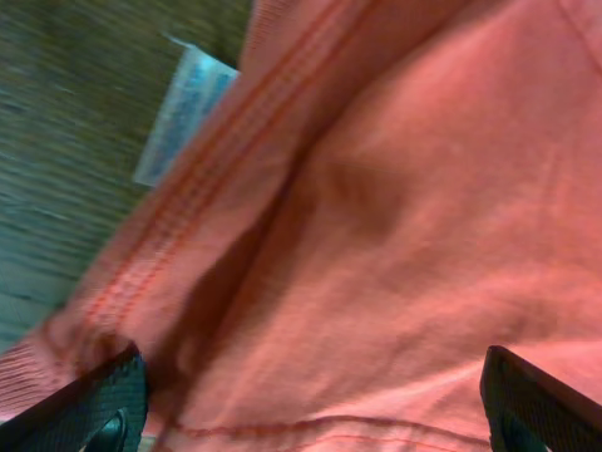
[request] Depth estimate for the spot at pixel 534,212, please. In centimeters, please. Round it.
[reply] 14
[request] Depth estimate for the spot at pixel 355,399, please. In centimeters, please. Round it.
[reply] 13
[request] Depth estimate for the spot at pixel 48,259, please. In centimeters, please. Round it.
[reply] 10
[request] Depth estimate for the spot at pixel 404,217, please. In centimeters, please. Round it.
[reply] 12
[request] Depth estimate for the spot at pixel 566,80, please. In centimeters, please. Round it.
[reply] 13
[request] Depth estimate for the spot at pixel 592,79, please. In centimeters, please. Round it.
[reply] 13
